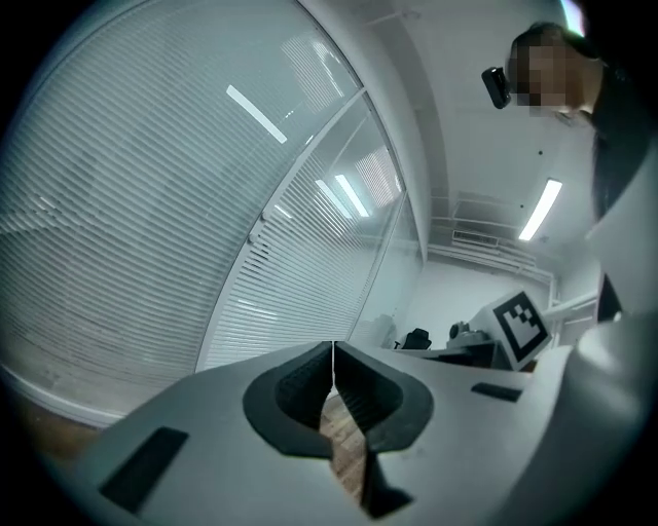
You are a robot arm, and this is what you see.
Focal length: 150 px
(1) From the spot at x=407, y=320, how far is the spot at x=452, y=298? Report lengths in meters. Round it.
Solution: around 1.1 m
(2) What depth does the camera see the spot at x=407, y=320 at? Report lengths in meters. Round it.
Solution: around 3.1 m
(3) Is the spot at x=437, y=155 less than 0.9 m out from the lens? (Y/N)
Solution: N
